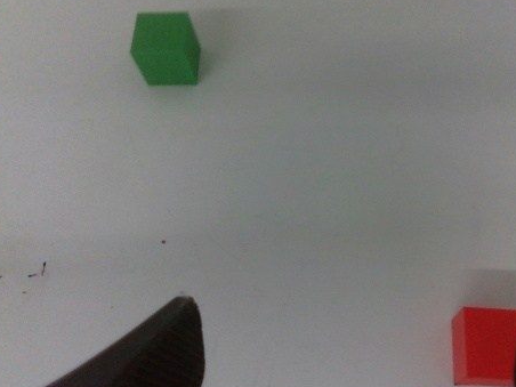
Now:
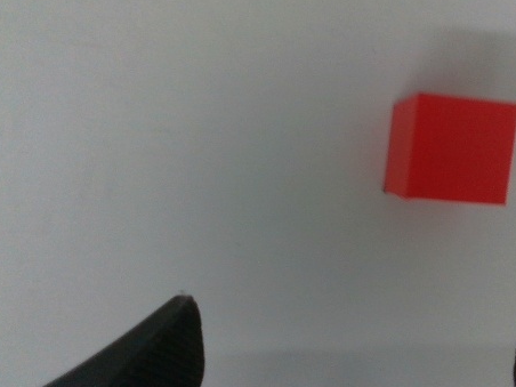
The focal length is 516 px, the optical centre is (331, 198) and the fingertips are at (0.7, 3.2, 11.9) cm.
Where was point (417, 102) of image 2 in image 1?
[463, 312]
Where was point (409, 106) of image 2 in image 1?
[459, 317]
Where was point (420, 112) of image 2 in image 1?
[467, 319]
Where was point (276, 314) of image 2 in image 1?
out of view
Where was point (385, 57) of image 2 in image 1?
[441, 289]
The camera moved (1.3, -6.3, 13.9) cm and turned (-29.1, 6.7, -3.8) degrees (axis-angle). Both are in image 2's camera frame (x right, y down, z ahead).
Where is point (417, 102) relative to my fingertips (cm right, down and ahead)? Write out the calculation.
Same point in image 1: (463, 312)
Lens distortion: small
Corrected for the turn = (463, 312) rotated by (29.1, -6.7, 3.8) degrees = (402, 51)
Disparity in y = 51 - 102 = -51 px
Pixels from centre = 51 - 198 = -147 px
Depth = (focal length · move down - pixels from centre · move ahead) / disparity = (516 · (-6.3) - (-147) · 13.9) / (-51) = (-3250.8 - (-2043.3)) / (-51) = -1207.5 / (-51) = 23.7 cm
Right of the camera = (x - centre x) · depth / focal length = (417 - 331) · 23.7 / 516 = 4.0 cm
Down from the camera = (y - centre y) · depth / focal length = (102 - 198) · 23.7 / 516 = -4.4 cm
Offset = (right, down, depth) - fingertips = (4.0, -4.4, 23.7) - (0.7, 3.2, 11.9) = (3.3, -7.6, 11.8) cm
Is that point where the fingertips would close? no
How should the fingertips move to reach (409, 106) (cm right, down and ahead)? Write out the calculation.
Same point in image 1: (459, 317)
Lens distortion: small
Corrected for the turn = (459, 317) rotated by (29.1, -6.7, 3.8) degrees = (397, 55)
Disparity in y = 55 - 106 = -51 px
Pixels from centre = 55 - 198 = -143 px
Depth = (focal length · move down - pixels from centre · move ahead) / disparity = (516 · (-6.3) - (-143) · 13.9) / (-51) = (-3250.8 - (-1987.7)) / (-51) = -1263.1 / (-51) = 24.8 cm
Right of the camera = (x - centre x) · depth / focal length = (409 - 331) · 24.8 / 516 = 3.7 cm
Down from the camera = (y - centre y) · depth / focal length = (106 - 198) · 24.8 / 516 = -4.4 cm
Offset = (right, down, depth) - fingertips = (3.7, -4.4, 24.8) - (0.7, 3.2, 11.9) = (3.0, -7.6, 12.9) cm
Is that point where the fingertips would close? no
